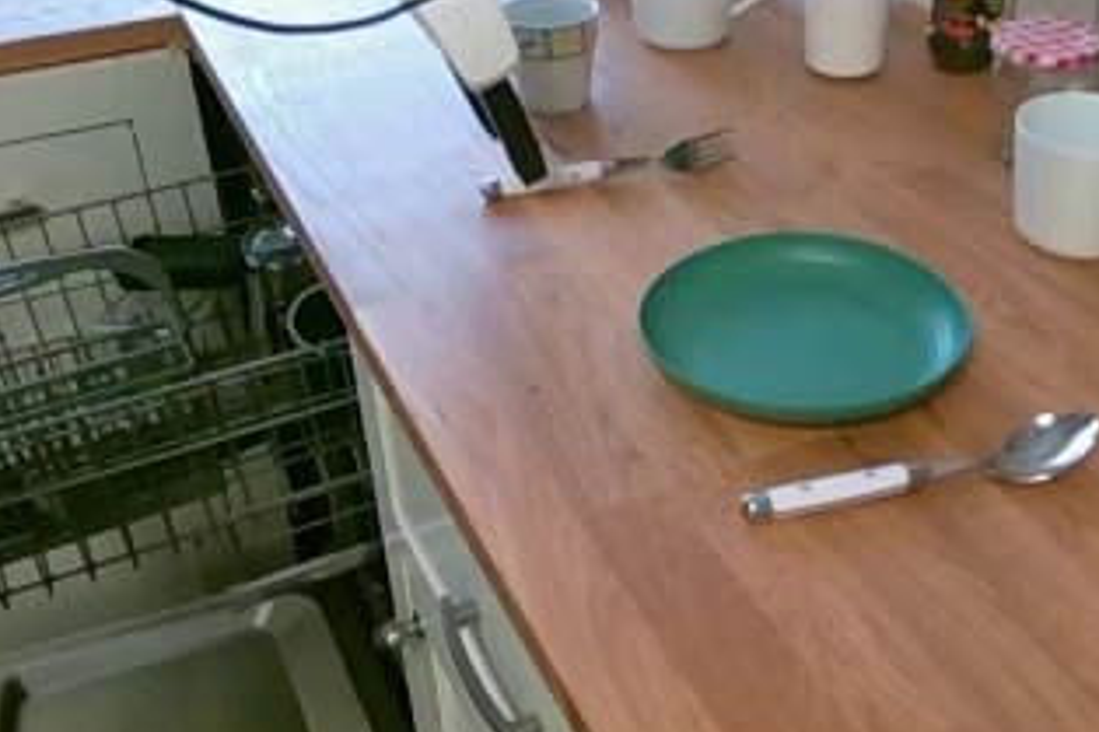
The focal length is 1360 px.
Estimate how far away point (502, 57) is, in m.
0.806
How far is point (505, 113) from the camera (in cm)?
87.0
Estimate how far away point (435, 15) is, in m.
0.784
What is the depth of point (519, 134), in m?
0.884
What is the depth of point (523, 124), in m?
0.881
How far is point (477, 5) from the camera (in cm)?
78.9
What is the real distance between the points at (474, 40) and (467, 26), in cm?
0.9
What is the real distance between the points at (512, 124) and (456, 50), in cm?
9.0
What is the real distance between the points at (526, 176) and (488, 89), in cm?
7.5
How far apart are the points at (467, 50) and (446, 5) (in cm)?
2.9
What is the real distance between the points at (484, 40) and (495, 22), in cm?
1.2
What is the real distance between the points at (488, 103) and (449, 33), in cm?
7.7
